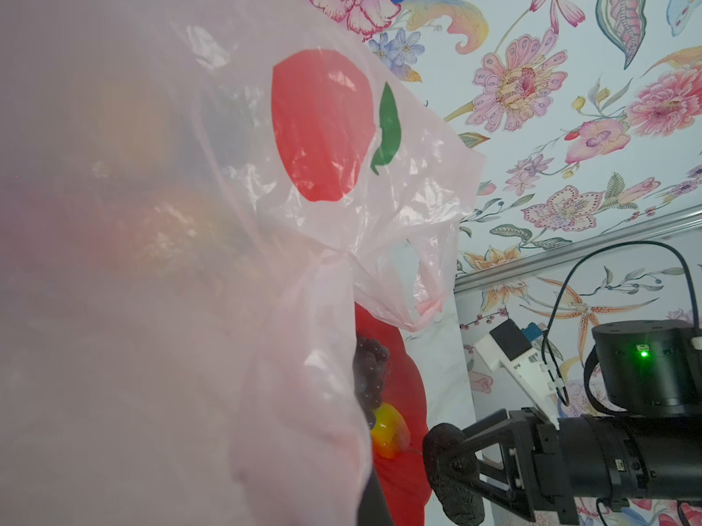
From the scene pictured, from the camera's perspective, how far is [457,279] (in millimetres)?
958

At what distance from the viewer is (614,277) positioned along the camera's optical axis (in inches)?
29.92

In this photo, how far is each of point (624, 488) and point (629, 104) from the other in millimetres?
539

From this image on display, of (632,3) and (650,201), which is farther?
(650,201)

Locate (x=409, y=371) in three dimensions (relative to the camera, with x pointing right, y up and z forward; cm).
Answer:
(8.0, -14.0, 44.6)

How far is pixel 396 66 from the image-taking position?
1.540ft

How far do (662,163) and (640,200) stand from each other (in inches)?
3.85

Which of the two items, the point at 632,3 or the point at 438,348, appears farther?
the point at 438,348

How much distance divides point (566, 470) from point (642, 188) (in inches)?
26.10

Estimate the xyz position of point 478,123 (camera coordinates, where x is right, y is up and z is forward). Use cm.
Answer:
(21.9, 22.5, 55.2)

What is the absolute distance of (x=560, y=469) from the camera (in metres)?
0.250

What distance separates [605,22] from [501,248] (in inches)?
19.43

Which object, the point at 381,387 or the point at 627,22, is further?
the point at 627,22

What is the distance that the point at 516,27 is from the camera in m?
0.429

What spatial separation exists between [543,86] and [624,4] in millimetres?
115

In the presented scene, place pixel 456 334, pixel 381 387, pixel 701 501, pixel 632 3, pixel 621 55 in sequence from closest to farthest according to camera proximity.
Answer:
1. pixel 701 501
2. pixel 381 387
3. pixel 632 3
4. pixel 621 55
5. pixel 456 334

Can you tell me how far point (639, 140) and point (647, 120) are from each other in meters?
0.043

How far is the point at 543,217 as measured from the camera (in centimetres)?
74.7

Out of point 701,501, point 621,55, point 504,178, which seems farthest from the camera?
point 504,178

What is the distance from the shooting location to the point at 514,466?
26.7 cm

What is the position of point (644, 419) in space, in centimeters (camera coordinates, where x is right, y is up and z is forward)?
(23.7, -11.8, 26.7)

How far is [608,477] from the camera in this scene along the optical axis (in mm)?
254

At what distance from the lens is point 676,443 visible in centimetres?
25.1
